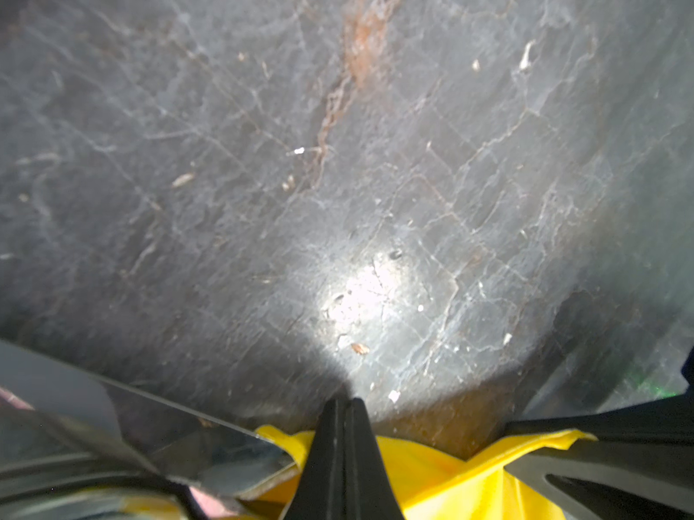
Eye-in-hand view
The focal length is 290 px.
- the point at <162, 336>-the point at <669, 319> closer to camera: the point at <162, 336>
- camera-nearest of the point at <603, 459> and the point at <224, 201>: the point at <224, 201>
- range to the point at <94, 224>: 6.2 centimeters
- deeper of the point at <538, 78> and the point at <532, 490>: the point at <532, 490>
